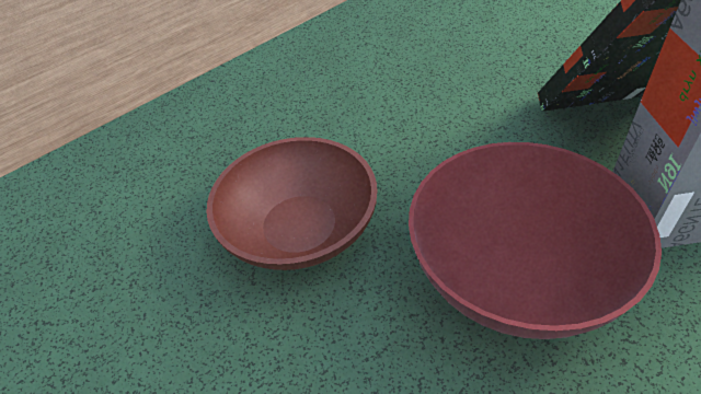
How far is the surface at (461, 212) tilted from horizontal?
49 deg
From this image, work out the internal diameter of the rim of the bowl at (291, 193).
119 mm
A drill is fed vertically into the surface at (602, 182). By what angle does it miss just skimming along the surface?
13 deg
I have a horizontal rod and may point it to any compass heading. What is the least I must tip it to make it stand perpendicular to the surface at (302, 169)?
48 deg
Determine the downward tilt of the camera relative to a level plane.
47 deg
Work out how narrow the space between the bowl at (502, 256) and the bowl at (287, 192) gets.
33 mm
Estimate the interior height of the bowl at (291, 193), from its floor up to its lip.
34 mm
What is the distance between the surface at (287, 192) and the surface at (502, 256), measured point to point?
178 mm
